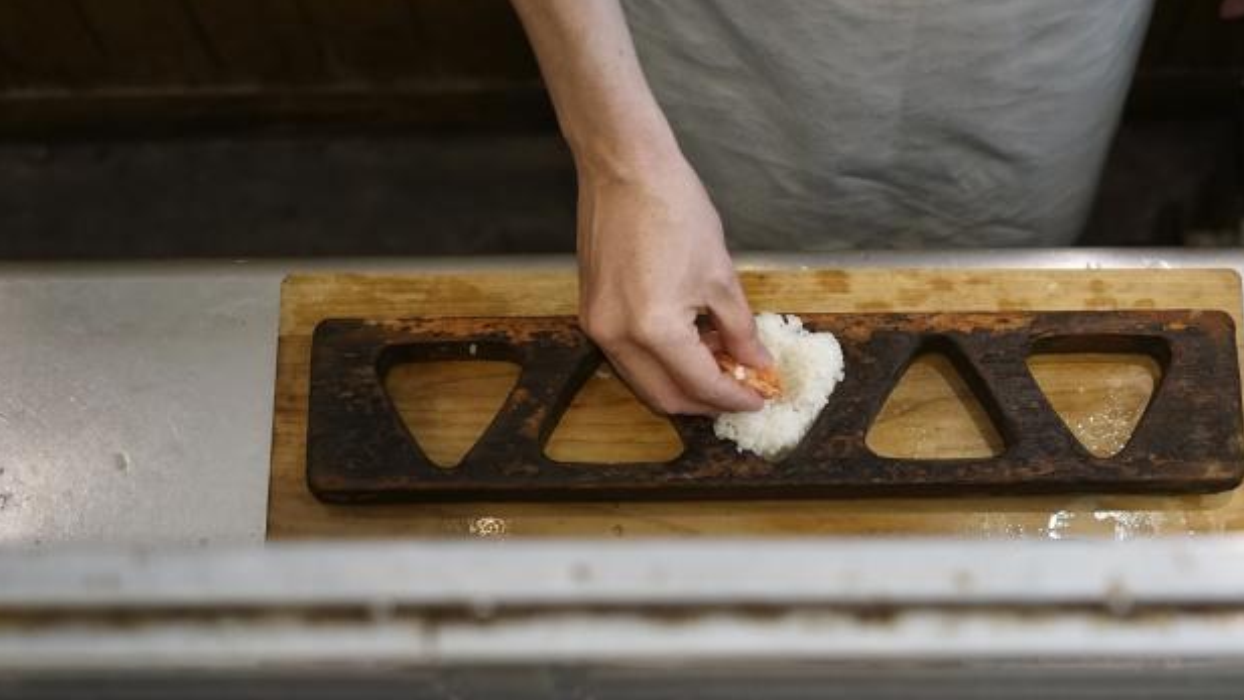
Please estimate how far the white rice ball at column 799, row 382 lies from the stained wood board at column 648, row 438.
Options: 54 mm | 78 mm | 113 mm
78 mm
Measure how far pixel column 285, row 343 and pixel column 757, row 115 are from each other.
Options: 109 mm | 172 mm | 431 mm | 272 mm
272 mm
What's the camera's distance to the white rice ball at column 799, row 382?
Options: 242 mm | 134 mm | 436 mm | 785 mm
785 mm
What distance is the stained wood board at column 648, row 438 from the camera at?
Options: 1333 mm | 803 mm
803 mm
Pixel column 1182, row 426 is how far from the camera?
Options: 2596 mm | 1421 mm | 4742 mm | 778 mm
778 mm
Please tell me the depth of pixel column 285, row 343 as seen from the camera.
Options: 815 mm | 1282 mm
815 mm
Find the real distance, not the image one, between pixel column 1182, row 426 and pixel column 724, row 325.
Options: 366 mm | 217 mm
217 mm
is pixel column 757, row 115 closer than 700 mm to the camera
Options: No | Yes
No
